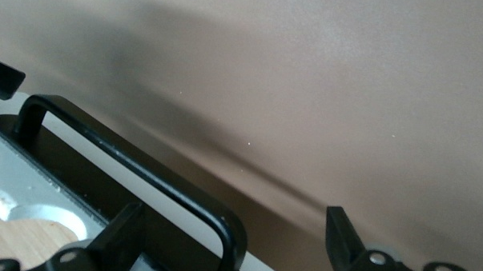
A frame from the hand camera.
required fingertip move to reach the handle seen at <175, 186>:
1.3 inches to the left, 0.5 inches up and 0.1 inches forward
